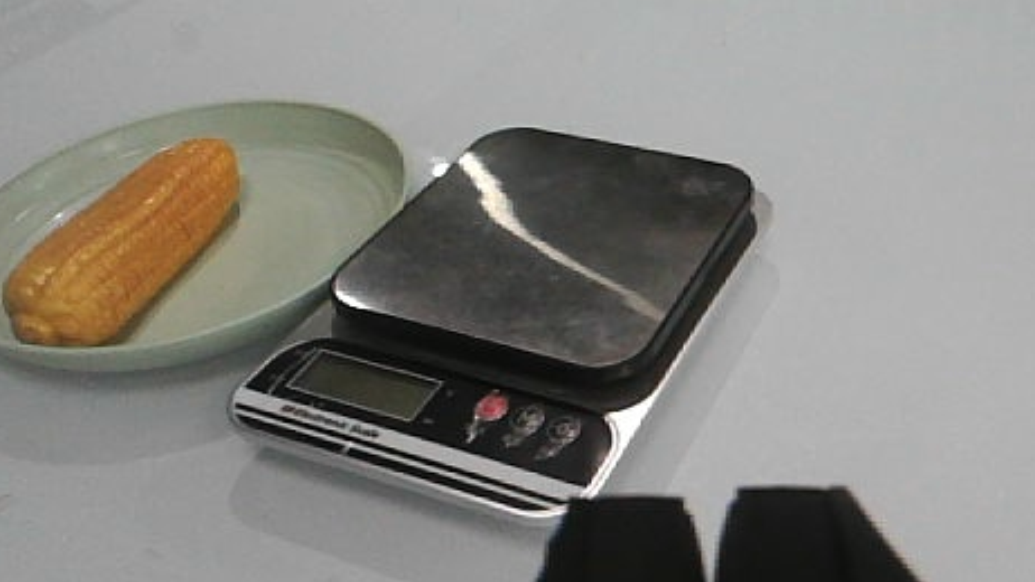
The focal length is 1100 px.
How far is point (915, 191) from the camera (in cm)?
54.4
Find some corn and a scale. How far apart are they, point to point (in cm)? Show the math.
Corn: at (99, 267), depth ≈ 44.4 cm
Scale: at (518, 316), depth ≈ 41.2 cm
Difference across the image ≈ 17.2 cm
Depth difference = 44.4 - 41.2 = 3.2 cm
Distance = √(difference across the image² + depth difference²) = √(17.2² + 3.2²) = 17.5 cm
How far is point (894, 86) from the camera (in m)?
0.632
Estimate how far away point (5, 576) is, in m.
0.373
